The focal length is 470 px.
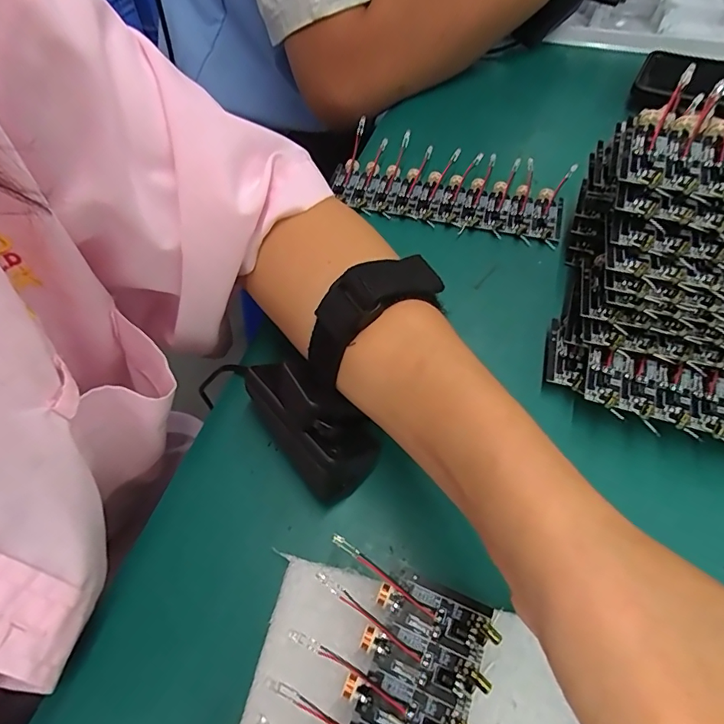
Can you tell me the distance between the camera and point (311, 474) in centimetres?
21.1

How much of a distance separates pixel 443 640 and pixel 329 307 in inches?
5.29

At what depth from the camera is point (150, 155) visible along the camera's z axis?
18.4 cm

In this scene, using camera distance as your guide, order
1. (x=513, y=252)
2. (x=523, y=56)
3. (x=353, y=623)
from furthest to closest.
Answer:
1. (x=523, y=56)
2. (x=513, y=252)
3. (x=353, y=623)

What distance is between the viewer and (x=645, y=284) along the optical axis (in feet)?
0.721

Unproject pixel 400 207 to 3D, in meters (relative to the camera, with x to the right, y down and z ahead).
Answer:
(0.027, -0.109, 0.331)

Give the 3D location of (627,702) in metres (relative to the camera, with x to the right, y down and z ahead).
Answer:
(0.051, 0.065, 0.090)

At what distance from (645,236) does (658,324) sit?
43 mm

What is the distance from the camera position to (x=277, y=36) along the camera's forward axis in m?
0.403

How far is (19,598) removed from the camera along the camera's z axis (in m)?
0.158

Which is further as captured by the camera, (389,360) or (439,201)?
(439,201)

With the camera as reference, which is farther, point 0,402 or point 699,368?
point 699,368

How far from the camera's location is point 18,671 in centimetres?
15.4

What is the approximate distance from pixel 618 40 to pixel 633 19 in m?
0.092

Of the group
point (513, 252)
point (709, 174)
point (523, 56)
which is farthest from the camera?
point (523, 56)

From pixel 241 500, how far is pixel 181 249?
4.54 inches

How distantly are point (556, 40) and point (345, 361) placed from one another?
1.632 ft

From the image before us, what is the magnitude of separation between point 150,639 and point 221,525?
1.92 inches

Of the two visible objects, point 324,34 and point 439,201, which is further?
point 324,34

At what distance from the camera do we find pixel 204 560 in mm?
201

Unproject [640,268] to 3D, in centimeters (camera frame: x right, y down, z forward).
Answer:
(13.0, -4.4, 21.9)

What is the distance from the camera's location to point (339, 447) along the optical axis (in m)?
0.198

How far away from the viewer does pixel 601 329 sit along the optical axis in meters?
0.234
